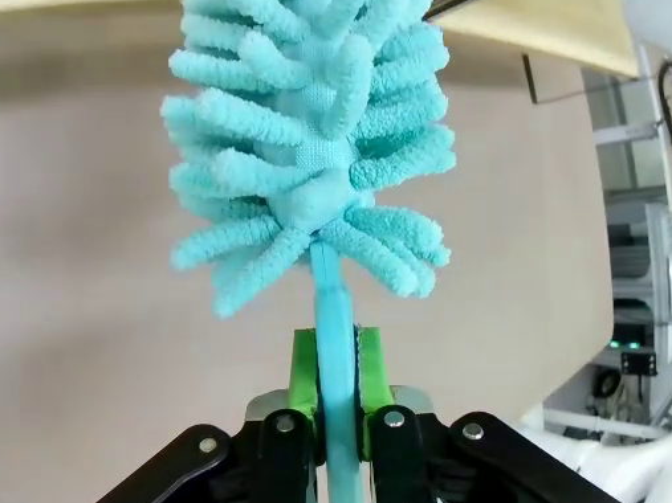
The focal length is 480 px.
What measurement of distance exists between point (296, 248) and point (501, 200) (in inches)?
18.42

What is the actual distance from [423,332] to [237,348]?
19.4cm

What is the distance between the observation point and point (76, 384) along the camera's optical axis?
0.28 metres

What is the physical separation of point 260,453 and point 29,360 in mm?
249

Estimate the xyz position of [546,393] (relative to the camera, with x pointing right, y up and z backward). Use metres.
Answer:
(0.288, -0.196, -0.598)

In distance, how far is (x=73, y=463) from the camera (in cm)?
27.5

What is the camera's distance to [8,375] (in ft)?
0.83

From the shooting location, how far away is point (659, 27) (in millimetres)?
2318

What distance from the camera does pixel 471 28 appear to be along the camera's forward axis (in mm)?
272

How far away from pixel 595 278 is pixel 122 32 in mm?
714

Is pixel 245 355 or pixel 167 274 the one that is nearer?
pixel 167 274

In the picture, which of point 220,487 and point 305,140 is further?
point 305,140

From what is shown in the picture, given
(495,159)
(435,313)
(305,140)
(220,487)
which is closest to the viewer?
(220,487)

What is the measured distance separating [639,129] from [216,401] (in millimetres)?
1607

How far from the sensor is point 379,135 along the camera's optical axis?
130 mm

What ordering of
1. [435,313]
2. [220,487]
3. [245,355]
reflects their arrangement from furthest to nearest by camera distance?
[435,313] → [245,355] → [220,487]

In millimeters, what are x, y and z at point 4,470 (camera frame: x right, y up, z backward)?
(-223, -149, -245)

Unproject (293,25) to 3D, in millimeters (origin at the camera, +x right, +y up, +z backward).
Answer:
(-11, 57, -111)

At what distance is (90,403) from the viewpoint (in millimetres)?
286

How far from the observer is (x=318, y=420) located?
0.12m

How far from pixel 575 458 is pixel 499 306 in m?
0.31

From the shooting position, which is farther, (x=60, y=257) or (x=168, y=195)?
(x=168, y=195)

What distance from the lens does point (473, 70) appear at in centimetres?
52.1
